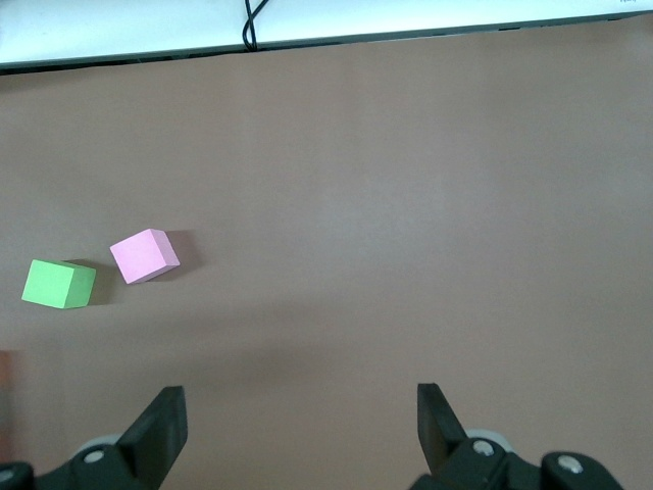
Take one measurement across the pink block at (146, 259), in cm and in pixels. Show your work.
Real size ≈ 6.4 cm
Opposite edges: (135, 235), (154, 276)
Size in the image = √((154 - 135)² + (276 - 235)²) = 45 px
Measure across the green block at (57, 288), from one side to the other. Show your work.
Real size ≈ 6.3 cm
Opposite edges: (54, 306), (64, 262)
Size in the image = √((64 - 54)² + (306 - 262)²) = 45 px
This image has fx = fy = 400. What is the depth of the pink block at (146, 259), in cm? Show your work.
Depth = focal length · real size / size in the image = 400 · 6.4 / 45 = 56.9 cm
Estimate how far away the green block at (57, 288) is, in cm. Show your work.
Depth = focal length · real size / size in the image = 400 · 6.3 / 45 = 56.0 cm
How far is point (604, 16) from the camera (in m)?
0.648
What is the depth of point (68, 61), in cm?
63.1
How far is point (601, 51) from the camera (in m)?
0.646
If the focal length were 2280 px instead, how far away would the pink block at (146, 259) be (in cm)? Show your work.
Depth = focal length · real size / size in the image = 2280 · 6.4 / 45 = 324.3 cm
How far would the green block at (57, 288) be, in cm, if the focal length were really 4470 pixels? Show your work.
Depth = focal length · real size / size in the image = 4470 · 6.3 / 45 = 625.8 cm
